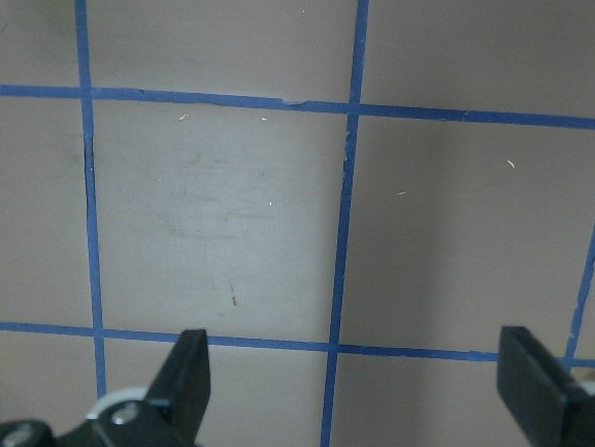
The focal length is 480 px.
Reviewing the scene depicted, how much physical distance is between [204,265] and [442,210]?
0.235m

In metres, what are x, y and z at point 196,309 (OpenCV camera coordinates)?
(-0.101, 0.086, 0.488)

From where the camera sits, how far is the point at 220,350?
499mm

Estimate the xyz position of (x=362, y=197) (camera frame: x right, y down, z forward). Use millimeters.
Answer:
(61, -24, 449)

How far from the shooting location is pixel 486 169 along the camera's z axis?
1.428 feet

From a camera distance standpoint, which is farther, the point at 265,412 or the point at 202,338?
the point at 265,412

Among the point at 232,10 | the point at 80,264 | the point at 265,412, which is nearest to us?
the point at 232,10

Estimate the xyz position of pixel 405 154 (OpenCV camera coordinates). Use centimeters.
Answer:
(9.9, -6.3, 43.6)

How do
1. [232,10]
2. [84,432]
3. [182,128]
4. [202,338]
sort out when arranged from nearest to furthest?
[84,432], [202,338], [232,10], [182,128]

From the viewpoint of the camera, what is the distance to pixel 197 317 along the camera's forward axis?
1.609 feet

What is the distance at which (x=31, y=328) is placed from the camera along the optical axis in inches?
19.82

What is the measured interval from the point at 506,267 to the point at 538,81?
174 millimetres

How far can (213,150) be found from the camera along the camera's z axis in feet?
1.459

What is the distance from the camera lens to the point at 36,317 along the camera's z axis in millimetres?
500

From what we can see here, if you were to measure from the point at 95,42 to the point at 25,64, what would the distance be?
0.067 meters

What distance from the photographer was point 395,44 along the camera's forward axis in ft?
1.350

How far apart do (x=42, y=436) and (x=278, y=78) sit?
371mm

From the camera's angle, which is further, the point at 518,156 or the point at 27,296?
the point at 27,296

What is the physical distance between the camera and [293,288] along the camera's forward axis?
18.76 inches

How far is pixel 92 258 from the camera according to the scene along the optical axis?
47.9 centimetres

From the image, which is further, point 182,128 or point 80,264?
point 80,264

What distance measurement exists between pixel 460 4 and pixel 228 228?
0.285 meters

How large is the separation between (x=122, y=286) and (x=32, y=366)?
0.139 m
